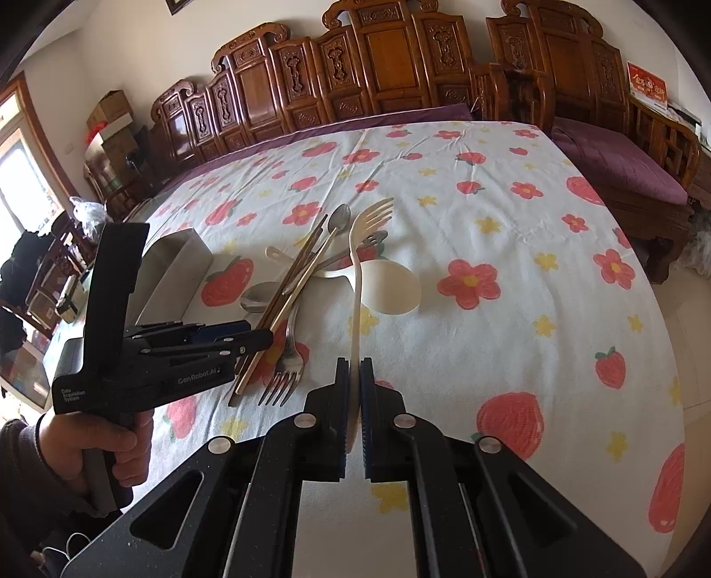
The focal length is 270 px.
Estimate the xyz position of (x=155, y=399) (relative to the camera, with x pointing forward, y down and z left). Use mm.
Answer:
(112, 54, 107)

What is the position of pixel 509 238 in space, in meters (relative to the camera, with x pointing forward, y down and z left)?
(0.240, -0.062, -0.158)

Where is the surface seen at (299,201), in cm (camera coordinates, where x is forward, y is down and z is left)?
(38.8, -14.8, 8.2)

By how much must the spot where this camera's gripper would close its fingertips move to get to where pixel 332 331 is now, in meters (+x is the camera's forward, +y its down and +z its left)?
(0.098, -0.010, 0.019)

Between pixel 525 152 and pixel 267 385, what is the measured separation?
1.650ft

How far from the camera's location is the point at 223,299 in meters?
0.294

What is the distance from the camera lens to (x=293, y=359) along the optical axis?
0.219 metres

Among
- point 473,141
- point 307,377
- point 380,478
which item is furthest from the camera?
point 473,141

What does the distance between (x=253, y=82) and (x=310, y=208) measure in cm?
129.2

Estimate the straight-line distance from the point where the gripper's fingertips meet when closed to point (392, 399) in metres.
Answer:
0.040

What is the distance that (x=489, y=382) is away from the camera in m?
0.166

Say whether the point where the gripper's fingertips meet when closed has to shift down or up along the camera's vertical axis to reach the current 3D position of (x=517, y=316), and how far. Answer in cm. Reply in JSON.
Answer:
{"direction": "up", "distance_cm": 2.3}

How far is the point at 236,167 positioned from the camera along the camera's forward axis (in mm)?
638

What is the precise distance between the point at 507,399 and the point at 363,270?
0.152 meters

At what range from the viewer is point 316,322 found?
0.238 m

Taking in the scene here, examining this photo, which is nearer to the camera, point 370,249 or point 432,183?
point 370,249

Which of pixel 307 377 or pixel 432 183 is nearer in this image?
pixel 307 377

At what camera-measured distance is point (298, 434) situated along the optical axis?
72 millimetres

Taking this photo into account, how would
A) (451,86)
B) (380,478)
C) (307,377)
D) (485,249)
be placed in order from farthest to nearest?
(451,86) → (485,249) → (307,377) → (380,478)

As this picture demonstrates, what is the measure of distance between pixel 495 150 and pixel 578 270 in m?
0.284

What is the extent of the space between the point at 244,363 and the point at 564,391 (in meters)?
0.256

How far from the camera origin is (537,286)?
0.200 metres

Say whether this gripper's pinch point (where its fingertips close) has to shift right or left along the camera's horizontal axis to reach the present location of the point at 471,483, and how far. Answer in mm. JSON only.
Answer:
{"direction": "right", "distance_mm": 32}

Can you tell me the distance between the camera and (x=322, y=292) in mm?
258

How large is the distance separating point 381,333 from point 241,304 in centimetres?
14.0

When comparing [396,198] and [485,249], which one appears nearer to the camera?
[485,249]

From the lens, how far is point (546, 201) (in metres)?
0.262
